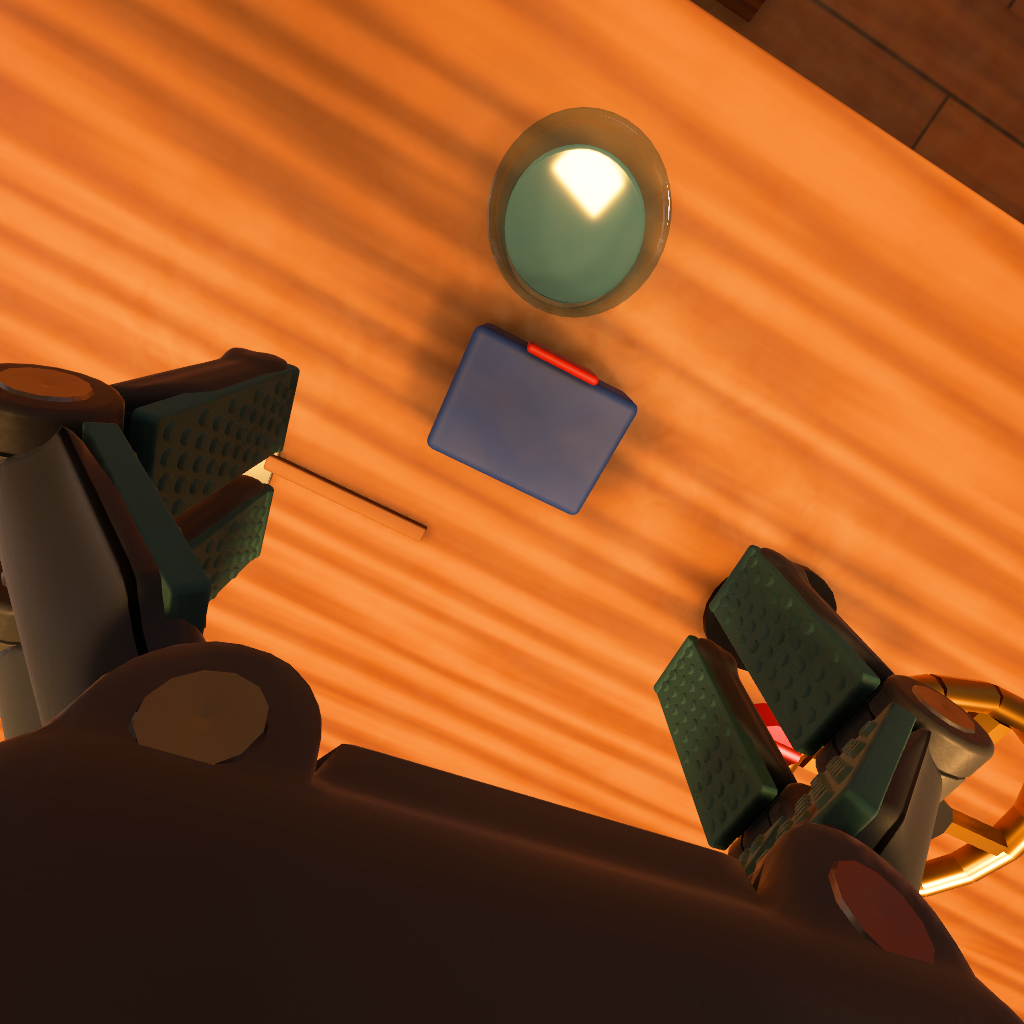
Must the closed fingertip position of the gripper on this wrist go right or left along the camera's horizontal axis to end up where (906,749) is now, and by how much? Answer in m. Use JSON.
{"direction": "right", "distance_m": 0.057}

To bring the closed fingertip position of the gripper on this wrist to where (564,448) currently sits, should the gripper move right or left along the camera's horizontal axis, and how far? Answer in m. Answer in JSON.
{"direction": "right", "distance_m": 0.038}

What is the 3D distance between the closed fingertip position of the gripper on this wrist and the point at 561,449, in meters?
0.228

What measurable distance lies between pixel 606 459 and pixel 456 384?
4.43 inches

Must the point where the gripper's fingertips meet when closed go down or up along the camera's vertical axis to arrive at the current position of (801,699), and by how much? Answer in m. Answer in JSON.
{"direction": "down", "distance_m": 0.026}

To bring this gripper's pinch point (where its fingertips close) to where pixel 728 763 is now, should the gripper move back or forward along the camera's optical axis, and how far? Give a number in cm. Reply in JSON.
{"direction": "back", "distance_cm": 2.1}

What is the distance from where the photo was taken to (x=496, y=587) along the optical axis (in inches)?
17.87

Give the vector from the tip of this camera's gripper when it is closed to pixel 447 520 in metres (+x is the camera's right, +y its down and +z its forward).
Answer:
(-0.052, -0.002, 0.303)

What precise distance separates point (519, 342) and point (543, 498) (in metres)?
0.106

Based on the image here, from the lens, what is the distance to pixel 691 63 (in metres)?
0.310

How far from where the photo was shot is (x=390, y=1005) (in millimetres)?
25

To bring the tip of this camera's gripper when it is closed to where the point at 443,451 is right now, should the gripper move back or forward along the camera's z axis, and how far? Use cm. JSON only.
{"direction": "forward", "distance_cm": 22.4}

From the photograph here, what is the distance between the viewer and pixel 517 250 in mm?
309

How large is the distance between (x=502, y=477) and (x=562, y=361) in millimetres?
89

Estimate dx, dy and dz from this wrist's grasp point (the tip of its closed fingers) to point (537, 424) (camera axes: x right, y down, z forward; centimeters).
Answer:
(2.0, -6.8, 21.3)

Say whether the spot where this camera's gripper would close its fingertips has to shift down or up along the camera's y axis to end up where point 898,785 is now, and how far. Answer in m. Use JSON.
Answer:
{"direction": "down", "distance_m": 0.024}

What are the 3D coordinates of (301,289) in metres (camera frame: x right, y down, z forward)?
(-0.152, -0.161, 0.369)

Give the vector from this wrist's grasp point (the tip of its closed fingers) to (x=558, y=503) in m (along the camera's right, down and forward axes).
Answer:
(0.036, -0.015, 0.234)

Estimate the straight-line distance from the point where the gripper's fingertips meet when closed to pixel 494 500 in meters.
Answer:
0.295

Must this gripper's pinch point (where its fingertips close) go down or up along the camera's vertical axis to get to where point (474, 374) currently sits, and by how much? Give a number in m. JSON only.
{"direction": "up", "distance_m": 0.098}
